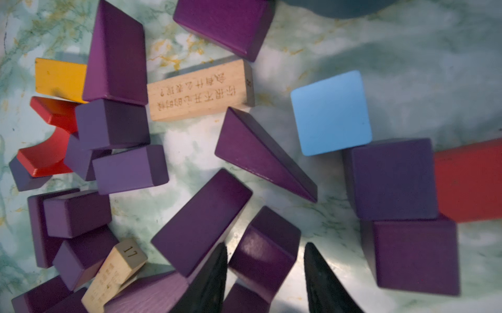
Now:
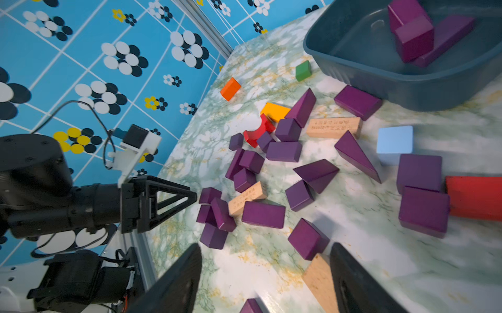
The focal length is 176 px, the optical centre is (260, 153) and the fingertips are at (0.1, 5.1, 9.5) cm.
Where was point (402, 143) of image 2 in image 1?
[350, 123]
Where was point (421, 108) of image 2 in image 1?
[350, 11]
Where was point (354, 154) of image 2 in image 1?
[264, 169]
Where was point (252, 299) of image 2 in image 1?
out of view
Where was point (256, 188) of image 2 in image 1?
[116, 263]
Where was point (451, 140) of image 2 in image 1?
[405, 73]
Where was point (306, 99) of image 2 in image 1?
[115, 35]
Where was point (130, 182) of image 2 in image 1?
out of view
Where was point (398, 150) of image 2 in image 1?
[346, 143]
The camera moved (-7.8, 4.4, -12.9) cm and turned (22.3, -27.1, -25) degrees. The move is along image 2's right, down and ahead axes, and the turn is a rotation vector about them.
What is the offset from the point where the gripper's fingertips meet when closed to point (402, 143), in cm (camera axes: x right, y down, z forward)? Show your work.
Match in image 1: (350, 123)
Lens distortion: small
Corrected for the turn = (350, 123) rotated by (-22.3, 27.1, 25) degrees = (505, 289)
Parallax in y = 289 − 143 = 146 px
Pixels from centre = 289 − 153 = 136 px
Depth = (focal length × move down − pixels from centre × move ahead) / parallax = (176 × 4.4 − 136 × (-12.9)) / 146 = (774.4 − (-1754.4)) / 146 = 2528.8 / 146 = 17.3 cm
Right of the camera = (x − centre x) × depth / focal length = (402 − 260) × 17.3 / 176 = 14.0 cm
Down from the camera = (y − centre y) × depth / focal length = (143 − 153) × 17.3 / 176 = -1.0 cm
From the fingertips = (right, down, depth) − fingertips = (14.0, -1.0, 17.3) − (0.1, 5.1, 9.5) = (13.9, -6.1, 7.8) cm
Would the fingertips close on that exact spot? no
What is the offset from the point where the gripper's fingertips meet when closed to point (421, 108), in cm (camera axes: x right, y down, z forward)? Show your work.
Match in image 1: (350, 11)
Lens distortion: small
Corrected for the turn = (350, 11) rotated by (-22.3, 27.1, 25) degrees = (524, 138)
Parallax in x = 524 − 421 = 103 px
Pixels from centre = 524 − 260 = 264 px
Depth = (focal length × move right − pixels from centre × move ahead) / parallax = (176 × (-7.8) − 264 × (-12.9)) / 103 = (-1372.8 − (-3405.6)) / 103 = 2032.8 / 103 = 19.7 cm
Right of the camera ≈ 18.0 cm
Down from the camera ≈ -4.7 cm
From the fingertips = (right, down, depth) − fingertips = (18.0, -4.7, 19.7) − (0.1, 5.1, 9.5) = (17.9, -9.8, 10.2) cm
Would the fingertips close on that exact spot? no
